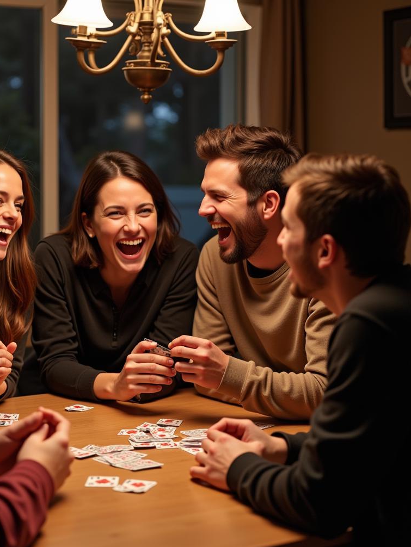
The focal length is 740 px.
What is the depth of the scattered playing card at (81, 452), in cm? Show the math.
Endpoints: (70, 451), (96, 455)
Physical span ≈ 6.7 cm
Apparent span = √((96 - 70)² + (455 - 451)²) = 26 px
Distance from the camera = focal length · physical span / apparent span = 740 · 6.7 / 26 = 190.7 cm
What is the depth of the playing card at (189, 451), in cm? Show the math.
Endpoints: (180, 448), (201, 449)
Physical span ≈ 5.5 cm
Apparent span = √((201 - 180)² + (449 - 448)²) = 21 px
Distance from the camera = focal length · physical span / apparent span = 740 · 5.5 / 21 = 193.8 cm
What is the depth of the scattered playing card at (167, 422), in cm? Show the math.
Endpoints: (156, 422), (181, 424)
Physical span ≈ 7.2 cm
Apparent span = √((181 - 156)² + (424 - 422)²) = 25 px
Distance from the camera = focal length · physical span / apparent span = 740 · 7.2 / 25 = 213.1 cm
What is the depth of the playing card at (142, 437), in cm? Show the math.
Endpoints: (128, 438), (153, 438)
Physical span ≈ 6.7 cm
Apparent span = 153 - 128 = 25 px
Distance from the camera = focal length · physical span / apparent span = 740 · 6.7 / 25 = 198.3 cm
